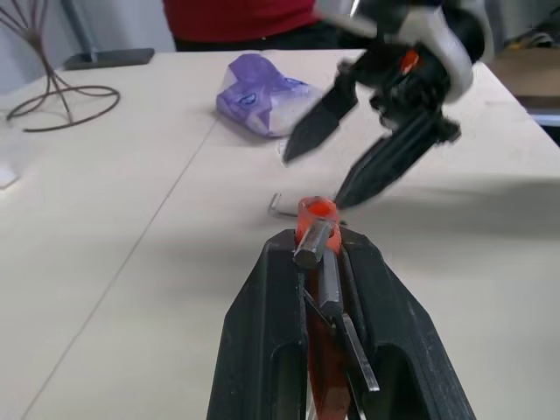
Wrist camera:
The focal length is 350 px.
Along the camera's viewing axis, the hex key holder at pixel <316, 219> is 7.6 cm out.
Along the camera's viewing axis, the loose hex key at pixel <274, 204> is 30.3 cm out.
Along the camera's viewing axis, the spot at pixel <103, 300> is 23.8 cm out.
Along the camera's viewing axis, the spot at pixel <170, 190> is 33.2 cm out.
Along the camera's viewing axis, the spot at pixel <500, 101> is 44.2 cm out.
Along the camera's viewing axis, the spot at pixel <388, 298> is 6.7 cm out.
